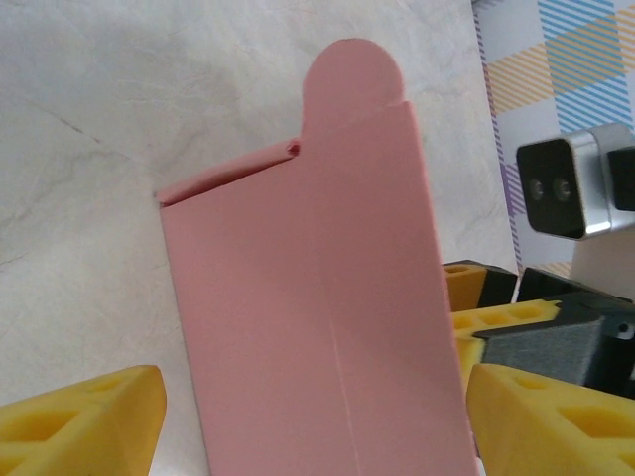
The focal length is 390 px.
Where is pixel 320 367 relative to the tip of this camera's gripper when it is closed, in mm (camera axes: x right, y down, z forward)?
(2, 11, 46)

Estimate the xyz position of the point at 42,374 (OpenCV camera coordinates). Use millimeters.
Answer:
(-107, 53, 152)

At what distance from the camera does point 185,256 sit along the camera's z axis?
187mm

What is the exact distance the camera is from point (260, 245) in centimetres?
15.0

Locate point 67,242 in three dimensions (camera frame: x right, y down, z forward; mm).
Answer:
(-104, 1, 164)

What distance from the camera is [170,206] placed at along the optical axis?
191 mm

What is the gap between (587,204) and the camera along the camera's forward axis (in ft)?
0.467

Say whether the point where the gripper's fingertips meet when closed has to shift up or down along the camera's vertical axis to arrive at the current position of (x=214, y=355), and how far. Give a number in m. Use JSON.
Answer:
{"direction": "down", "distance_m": 0.019}

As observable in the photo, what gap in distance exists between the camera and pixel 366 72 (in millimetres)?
111

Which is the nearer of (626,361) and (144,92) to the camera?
(626,361)

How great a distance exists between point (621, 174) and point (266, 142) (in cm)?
18.6

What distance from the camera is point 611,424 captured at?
0.068 m

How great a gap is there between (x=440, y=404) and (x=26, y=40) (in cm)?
21.0

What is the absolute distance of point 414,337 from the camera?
0.373 feet

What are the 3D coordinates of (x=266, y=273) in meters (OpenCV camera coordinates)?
(-0.017, 0.013, 0.150)

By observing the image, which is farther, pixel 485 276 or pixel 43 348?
pixel 485 276

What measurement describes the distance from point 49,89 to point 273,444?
7.06 inches

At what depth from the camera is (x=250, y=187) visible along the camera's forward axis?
5.89 inches

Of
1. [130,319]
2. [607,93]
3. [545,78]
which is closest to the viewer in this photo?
[130,319]

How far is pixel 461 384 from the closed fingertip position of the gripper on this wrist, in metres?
0.043

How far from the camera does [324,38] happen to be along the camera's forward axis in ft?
1.026

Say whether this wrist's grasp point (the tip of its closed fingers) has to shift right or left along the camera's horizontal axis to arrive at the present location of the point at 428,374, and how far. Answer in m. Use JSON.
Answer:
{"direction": "right", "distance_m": 0.033}

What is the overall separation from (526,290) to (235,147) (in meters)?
0.175

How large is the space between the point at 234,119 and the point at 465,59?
0.449 metres

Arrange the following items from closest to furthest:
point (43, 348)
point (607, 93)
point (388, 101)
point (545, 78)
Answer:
point (388, 101) → point (43, 348) → point (607, 93) → point (545, 78)

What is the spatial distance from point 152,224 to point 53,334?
0.209ft

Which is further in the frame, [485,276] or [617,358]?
[485,276]
